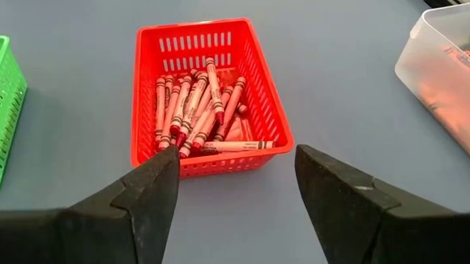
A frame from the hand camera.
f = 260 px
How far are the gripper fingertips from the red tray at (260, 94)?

5.2 in

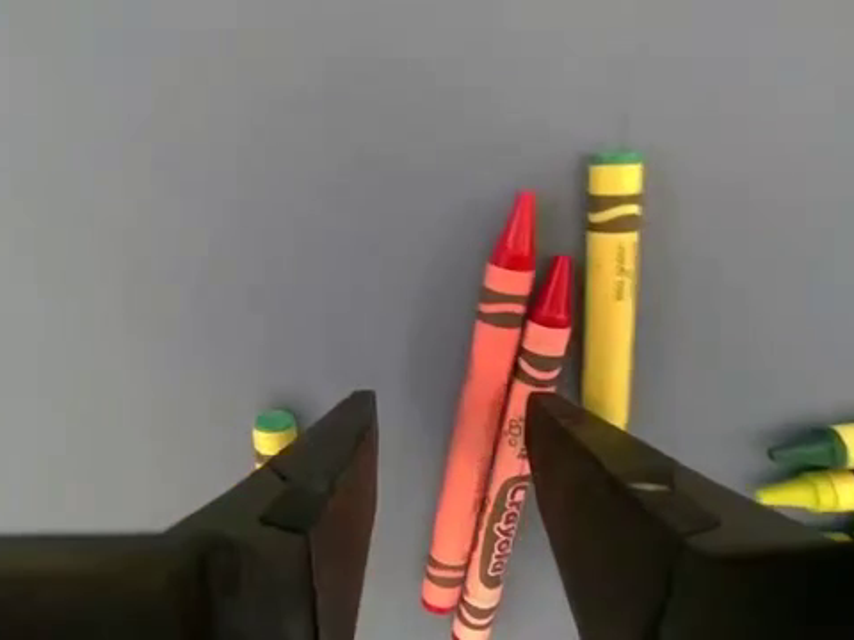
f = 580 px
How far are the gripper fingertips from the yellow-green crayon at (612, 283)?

1.4 in

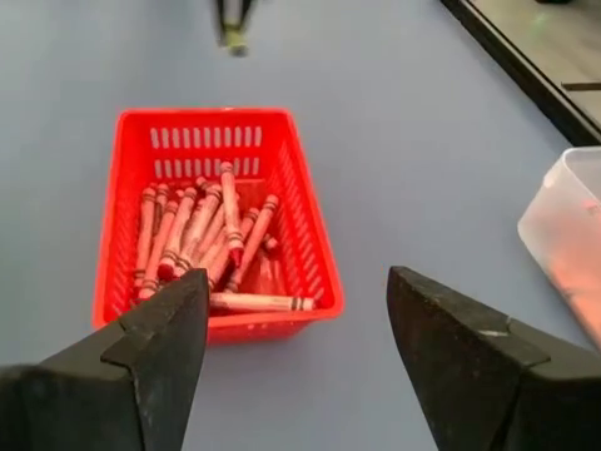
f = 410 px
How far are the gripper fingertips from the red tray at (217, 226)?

5.9 in

